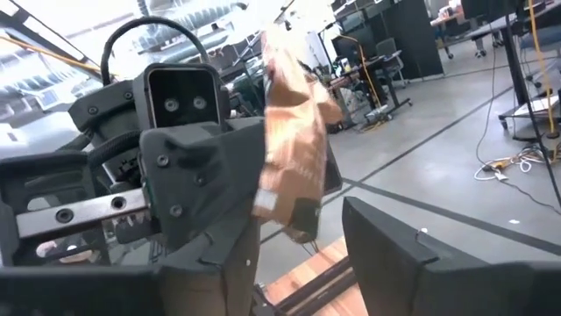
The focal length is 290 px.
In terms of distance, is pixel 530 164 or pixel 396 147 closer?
pixel 530 164

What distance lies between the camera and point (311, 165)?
90mm

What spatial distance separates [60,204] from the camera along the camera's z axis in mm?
129

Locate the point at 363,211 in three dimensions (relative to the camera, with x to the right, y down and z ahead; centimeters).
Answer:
(2.7, 1.6, 9.0)

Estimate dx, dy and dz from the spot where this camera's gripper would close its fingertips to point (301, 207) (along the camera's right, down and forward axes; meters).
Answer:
(-0.003, -0.004, -0.021)

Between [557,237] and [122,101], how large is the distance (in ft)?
6.87

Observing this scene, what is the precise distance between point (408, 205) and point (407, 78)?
152.58 inches

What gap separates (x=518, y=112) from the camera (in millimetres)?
2529

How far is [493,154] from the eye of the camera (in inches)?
95.15

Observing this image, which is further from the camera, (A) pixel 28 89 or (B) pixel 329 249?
(A) pixel 28 89

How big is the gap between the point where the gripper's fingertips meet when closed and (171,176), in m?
0.06

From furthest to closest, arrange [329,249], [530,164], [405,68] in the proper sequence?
[405,68], [530,164], [329,249]

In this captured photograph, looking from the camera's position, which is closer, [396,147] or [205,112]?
[205,112]

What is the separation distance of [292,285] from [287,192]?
2.426 feet

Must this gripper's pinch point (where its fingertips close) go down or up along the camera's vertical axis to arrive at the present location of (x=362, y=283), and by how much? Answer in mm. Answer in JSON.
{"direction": "down", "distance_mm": 21}

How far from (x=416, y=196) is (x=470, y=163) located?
1.911 feet

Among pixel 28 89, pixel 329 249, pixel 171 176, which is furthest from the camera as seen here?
pixel 28 89

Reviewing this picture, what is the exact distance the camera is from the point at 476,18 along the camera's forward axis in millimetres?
2630

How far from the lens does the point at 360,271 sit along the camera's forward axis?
0.299 feet

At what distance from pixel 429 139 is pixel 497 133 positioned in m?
0.68

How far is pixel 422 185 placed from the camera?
2476mm

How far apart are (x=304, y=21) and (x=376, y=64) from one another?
5.071 feet

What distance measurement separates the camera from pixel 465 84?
449.4 centimetres

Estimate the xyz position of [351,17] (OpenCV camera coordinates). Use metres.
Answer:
(1.294, -2.515, 4.994)

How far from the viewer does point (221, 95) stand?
0.20 m

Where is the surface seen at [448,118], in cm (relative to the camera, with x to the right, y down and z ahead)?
(217.3, -52.7, 359.4)

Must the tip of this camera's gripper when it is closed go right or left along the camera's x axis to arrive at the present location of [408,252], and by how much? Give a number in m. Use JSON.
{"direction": "right", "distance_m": 0.020}
